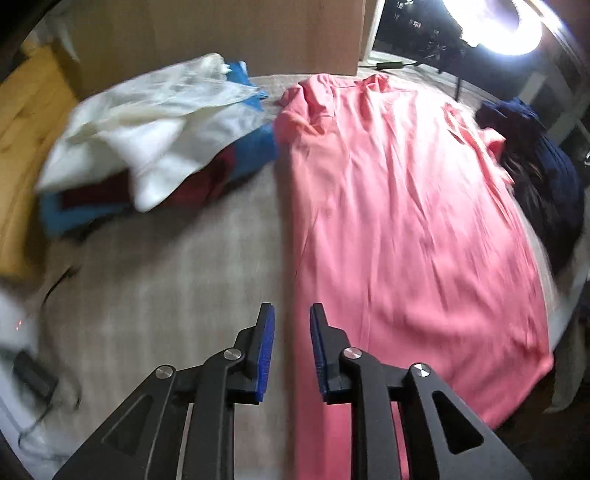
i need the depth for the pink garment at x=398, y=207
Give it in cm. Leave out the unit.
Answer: 20.7
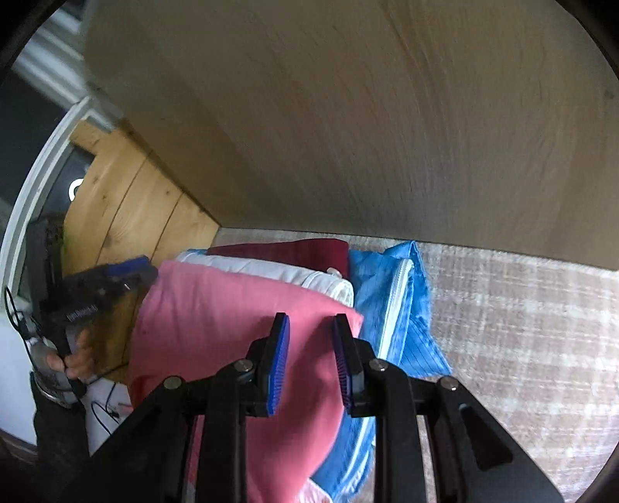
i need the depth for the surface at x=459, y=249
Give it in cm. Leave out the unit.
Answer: 21.4
